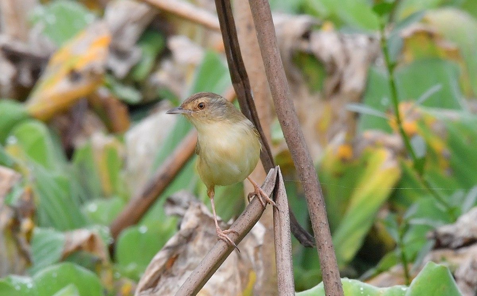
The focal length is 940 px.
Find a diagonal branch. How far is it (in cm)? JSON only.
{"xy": [158, 181], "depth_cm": 75.1}
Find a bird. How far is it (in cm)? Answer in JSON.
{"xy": [223, 148], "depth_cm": 49.2}
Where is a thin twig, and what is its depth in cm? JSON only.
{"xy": [398, 115], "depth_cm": 62.5}
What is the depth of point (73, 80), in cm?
88.2
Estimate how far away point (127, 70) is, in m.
0.997
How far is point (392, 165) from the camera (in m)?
0.705
